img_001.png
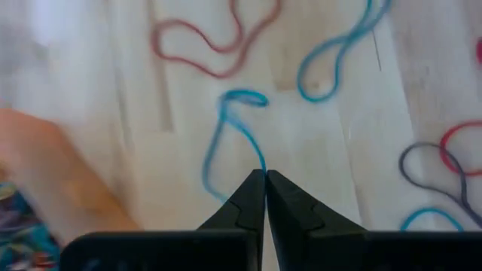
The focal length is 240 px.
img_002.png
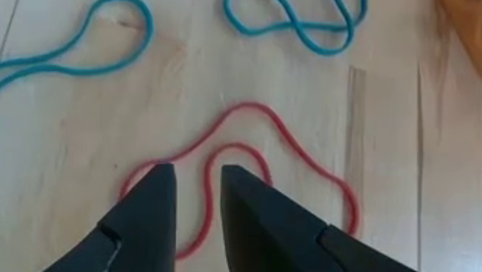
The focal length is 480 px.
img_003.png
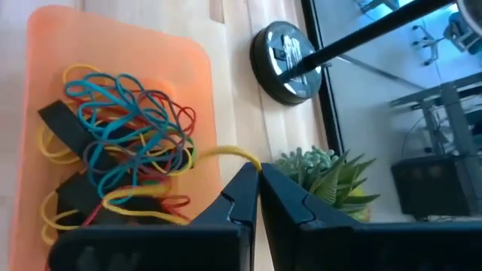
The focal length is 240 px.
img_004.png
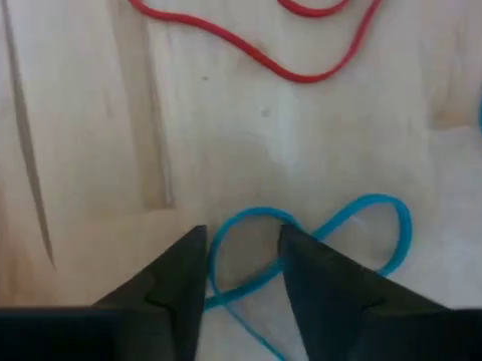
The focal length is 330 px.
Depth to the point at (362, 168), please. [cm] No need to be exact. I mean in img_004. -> The depth is 10 cm.
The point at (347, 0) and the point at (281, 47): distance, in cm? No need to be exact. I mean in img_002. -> Somewhere around 5 cm.
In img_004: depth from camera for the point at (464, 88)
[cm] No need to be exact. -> Close to 10 cm.
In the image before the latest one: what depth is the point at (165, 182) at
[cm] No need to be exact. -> It's 21 cm away.
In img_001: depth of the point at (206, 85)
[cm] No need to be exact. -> Somewhere near 20 cm.
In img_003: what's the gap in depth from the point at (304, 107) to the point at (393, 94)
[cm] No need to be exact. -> It's 239 cm farther away.
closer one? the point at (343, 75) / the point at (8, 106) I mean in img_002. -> It looks like the point at (8, 106) is nearer.
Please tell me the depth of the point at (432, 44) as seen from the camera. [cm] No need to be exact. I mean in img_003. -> Close to 385 cm.
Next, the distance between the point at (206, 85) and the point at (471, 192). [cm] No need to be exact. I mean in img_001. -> The distance is about 20 cm.
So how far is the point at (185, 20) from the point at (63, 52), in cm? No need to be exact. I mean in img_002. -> Roughly 6 cm.
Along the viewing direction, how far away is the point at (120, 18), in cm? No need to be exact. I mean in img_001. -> Looks like 22 cm.
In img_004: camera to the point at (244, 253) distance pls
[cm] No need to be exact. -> Depth: 10 cm.
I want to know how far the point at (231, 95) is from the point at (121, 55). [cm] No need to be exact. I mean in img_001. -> I get 11 cm.
